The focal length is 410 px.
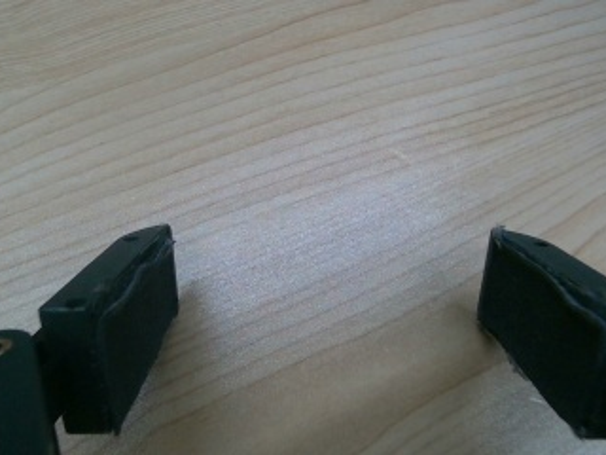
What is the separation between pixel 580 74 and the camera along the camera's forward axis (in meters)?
0.155

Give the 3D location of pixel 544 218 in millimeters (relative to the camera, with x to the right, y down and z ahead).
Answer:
(73, -3, 127)

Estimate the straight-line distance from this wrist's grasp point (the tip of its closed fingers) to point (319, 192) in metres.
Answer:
0.022

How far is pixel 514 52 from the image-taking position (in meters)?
0.158

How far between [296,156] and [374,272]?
0.145 ft

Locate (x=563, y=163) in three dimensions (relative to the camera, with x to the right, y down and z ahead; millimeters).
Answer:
(85, -21, 136)

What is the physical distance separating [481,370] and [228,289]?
70mm

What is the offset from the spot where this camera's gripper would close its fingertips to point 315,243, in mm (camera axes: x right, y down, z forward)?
(-2, -3, 5)

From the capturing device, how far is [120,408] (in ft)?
0.220

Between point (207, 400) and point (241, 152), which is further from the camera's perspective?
point (241, 152)

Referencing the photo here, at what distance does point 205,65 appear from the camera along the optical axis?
0.147 metres

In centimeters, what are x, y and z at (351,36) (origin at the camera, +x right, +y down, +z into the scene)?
(1.8, -7.3, 15.7)

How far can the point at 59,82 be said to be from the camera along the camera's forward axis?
0.140 metres

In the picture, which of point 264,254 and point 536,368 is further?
point 264,254

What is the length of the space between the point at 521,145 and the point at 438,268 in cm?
5.6

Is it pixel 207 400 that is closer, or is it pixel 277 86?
pixel 207 400

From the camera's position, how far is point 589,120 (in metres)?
0.145

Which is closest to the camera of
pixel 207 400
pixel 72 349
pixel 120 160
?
pixel 72 349

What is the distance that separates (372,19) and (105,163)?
114 mm

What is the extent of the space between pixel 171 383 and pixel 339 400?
4.2 cm

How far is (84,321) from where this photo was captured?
61mm

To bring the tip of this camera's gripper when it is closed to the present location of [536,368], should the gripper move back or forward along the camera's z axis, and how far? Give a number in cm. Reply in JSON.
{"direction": "back", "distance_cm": 3.5}

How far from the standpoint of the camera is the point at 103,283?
66 millimetres

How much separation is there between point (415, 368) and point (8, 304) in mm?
108

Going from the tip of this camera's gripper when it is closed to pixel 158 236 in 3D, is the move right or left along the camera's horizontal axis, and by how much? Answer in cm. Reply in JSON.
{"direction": "left", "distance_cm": 3.5}

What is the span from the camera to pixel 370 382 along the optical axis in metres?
0.104

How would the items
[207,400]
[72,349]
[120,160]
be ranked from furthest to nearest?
[120,160] > [207,400] > [72,349]
